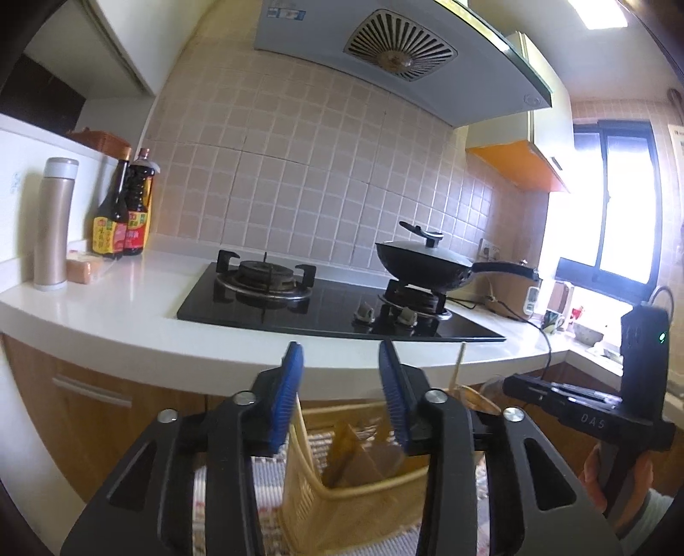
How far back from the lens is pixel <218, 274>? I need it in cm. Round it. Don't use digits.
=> Fifty-three centimetres
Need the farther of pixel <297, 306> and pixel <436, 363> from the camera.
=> Pixel <297, 306>
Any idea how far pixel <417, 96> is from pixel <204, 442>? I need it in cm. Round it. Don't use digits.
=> One hundred fourteen centimetres
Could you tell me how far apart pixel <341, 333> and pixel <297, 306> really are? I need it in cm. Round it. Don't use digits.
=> Twelve centimetres
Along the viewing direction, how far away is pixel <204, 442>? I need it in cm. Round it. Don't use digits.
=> Six centimetres
